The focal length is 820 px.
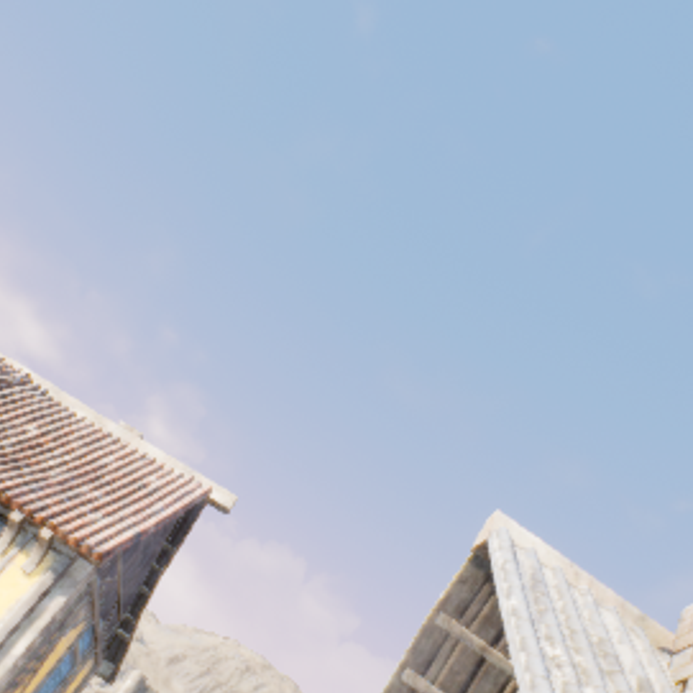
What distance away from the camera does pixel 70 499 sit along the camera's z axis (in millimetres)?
11590

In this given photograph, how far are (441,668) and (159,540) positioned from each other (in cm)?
862

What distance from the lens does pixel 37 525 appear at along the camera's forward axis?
10.7 m

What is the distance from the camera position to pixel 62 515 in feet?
36.1

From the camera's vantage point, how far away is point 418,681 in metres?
6.09

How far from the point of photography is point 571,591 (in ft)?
19.5

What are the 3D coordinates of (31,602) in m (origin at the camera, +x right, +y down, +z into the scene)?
(-4.08, 3.35, 10.28)

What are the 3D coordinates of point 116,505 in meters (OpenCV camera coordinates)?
(-3.50, 2.46, 12.17)

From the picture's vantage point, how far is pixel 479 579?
6.18m

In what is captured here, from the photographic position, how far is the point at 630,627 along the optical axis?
19.9 feet

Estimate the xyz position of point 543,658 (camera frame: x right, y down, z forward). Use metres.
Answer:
(1.06, 1.71, 4.37)

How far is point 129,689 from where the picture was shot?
46.8m

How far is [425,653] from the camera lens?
6139 mm

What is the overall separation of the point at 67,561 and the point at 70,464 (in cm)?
249

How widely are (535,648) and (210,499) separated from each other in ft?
33.8
